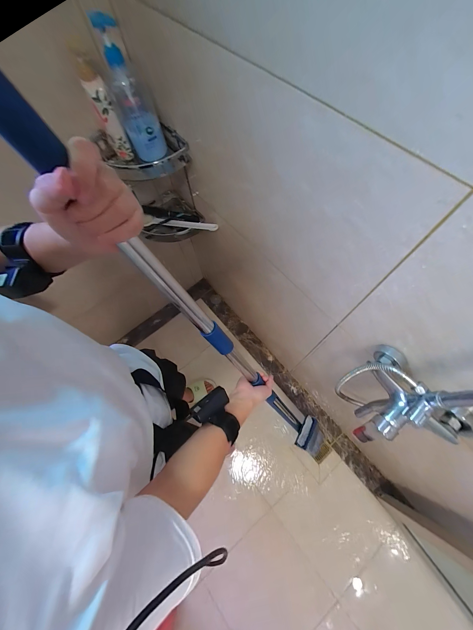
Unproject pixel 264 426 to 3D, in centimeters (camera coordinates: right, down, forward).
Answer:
(14.1, 56.0, 118.4)

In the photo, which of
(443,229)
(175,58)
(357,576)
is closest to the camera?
(443,229)

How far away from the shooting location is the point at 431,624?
35.60 inches

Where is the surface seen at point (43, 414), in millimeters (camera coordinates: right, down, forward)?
(-167, 87, 207)

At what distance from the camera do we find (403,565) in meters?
0.982

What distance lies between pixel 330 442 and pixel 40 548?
48.96 inches

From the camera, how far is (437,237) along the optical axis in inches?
11.62

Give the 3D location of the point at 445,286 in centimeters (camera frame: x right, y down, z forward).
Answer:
(28.5, -3.9, 32.6)

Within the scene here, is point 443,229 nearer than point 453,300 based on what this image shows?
Yes

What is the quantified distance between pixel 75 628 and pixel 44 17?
784mm

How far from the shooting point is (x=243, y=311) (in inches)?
53.04

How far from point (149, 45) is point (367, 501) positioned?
1587 millimetres

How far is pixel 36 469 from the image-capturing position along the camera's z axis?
0.173 metres

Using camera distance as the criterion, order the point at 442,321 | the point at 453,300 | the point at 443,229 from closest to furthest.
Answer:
the point at 443,229 < the point at 453,300 < the point at 442,321

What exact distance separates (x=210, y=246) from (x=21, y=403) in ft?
2.893

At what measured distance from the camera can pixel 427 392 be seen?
39.6 cm

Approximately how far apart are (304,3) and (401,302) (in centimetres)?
45.4

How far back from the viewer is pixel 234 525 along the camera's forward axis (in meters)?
1.041

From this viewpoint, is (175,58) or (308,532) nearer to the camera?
(175,58)

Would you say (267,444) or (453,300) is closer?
(453,300)

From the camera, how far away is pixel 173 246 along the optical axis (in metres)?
1.026

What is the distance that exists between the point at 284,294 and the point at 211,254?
1.431 ft

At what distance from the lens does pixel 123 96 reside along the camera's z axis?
1.580ft
